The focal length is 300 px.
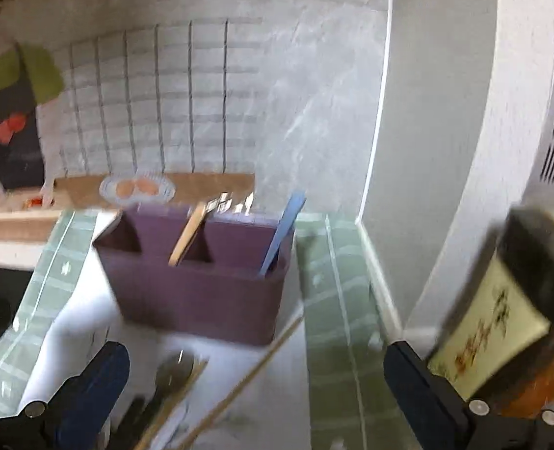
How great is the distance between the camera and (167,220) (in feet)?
1.018

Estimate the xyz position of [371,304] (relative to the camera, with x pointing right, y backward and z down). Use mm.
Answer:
(97, -290, 78)

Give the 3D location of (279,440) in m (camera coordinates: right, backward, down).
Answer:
(0.005, -0.209, 0.182)

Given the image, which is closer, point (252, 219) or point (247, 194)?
point (252, 219)

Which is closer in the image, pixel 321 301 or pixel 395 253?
pixel 395 253

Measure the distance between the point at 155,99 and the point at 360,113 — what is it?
0.806ft

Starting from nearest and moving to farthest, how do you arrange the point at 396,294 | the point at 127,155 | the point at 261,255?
the point at 396,294, the point at 261,255, the point at 127,155

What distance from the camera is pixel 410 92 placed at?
0.840 feet

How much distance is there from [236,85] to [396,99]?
0.585ft

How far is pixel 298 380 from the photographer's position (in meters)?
0.263

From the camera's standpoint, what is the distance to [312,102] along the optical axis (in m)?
0.333

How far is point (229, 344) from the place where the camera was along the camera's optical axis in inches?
11.49

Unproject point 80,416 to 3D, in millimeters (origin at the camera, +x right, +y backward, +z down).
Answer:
(-53, -56, 51)

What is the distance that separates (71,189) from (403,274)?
0.455 meters

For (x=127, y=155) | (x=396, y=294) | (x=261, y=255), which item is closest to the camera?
(x=396, y=294)

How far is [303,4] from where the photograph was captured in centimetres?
26.8

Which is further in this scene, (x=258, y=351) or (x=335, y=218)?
(x=335, y=218)

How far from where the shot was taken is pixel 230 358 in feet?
0.914

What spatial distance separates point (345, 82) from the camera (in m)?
0.319

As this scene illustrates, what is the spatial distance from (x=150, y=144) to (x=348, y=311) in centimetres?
30.9

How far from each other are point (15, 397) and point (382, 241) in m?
0.448

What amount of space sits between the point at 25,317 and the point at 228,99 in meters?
0.375

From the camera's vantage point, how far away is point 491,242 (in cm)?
19.6
